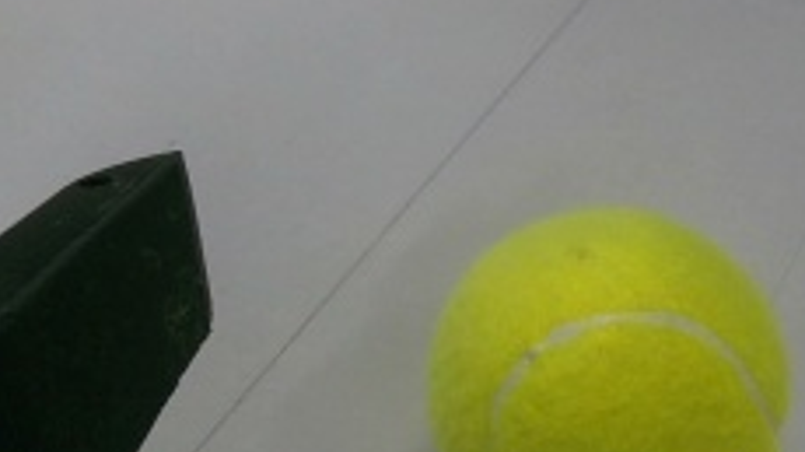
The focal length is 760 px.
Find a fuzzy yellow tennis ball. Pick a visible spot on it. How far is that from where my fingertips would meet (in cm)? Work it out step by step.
Where the fingertips would meet: at (540, 219), depth ≈ 10.8 cm
Fuzzy yellow tennis ball: at (610, 387), depth ≈ 11.4 cm
Ahead = object depth - fingertip depth = 11.4 - 10.8 = 0.6 cm
Right of the fingertips ≈ 1.1 cm
Down from the fingertips ≈ 2.5 cm
Distance = √(ahead² + right² + down²) = √(0.6² + 1.1² + 2.5²) = 2.8 cm
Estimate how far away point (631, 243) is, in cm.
12.7
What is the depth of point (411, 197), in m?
0.199
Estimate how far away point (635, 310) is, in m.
0.118
